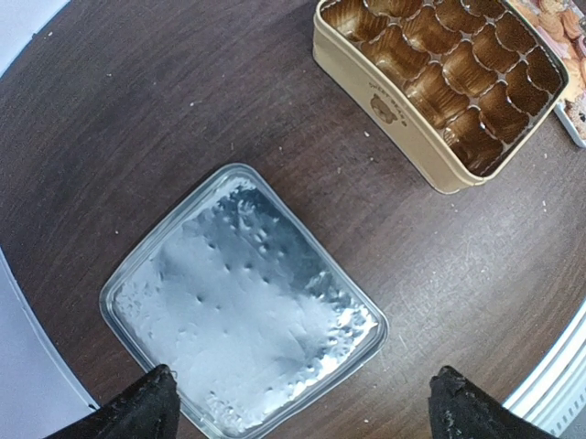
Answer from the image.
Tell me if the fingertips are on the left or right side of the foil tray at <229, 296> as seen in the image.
right

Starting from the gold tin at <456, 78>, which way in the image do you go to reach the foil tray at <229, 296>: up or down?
down

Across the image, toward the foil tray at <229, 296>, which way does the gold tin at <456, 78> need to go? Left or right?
left

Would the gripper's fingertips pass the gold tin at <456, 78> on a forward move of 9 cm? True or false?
false

